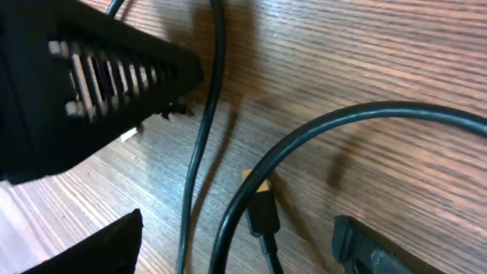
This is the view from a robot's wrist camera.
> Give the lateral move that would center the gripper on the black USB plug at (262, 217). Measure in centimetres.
1 cm to the right
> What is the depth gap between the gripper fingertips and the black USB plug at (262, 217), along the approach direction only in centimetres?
2 cm
